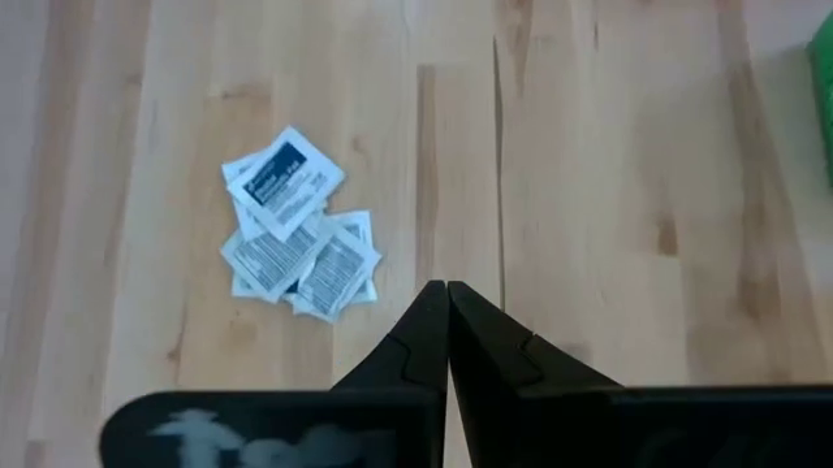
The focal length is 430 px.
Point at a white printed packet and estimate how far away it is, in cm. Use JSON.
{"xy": [281, 189], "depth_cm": 23.7}
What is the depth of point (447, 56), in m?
0.240
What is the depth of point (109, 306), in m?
0.242
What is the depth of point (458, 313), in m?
0.085
